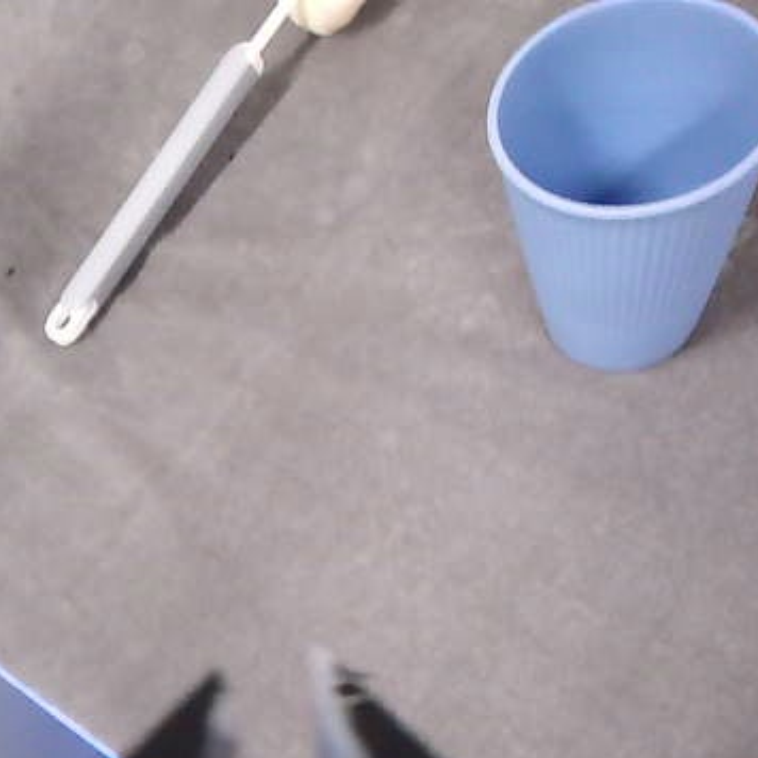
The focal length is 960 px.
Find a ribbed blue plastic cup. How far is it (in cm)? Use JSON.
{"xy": [639, 175], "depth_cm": 33.6}
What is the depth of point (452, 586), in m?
0.353
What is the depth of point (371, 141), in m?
0.440
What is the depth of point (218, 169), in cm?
45.9
